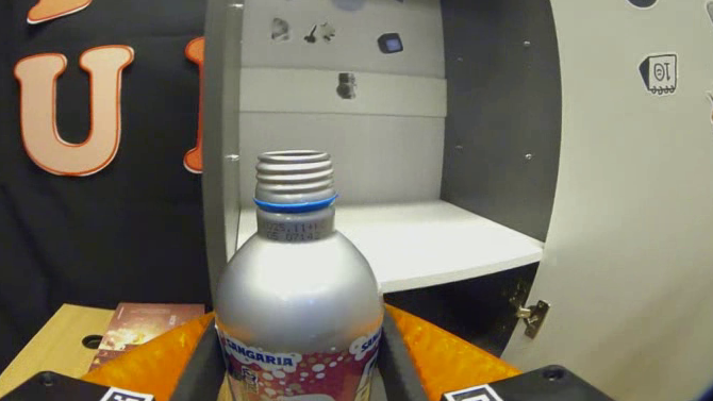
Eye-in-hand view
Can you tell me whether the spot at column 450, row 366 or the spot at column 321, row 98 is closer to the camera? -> Pretty sure it's the spot at column 450, row 366.
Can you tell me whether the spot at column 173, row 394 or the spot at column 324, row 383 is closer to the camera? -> Pretty sure it's the spot at column 173, row 394.
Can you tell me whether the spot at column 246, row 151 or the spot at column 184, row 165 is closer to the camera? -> Pretty sure it's the spot at column 246, row 151.
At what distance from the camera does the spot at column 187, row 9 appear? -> The spot at column 187, row 9 sits about 52.8 centimeters away.
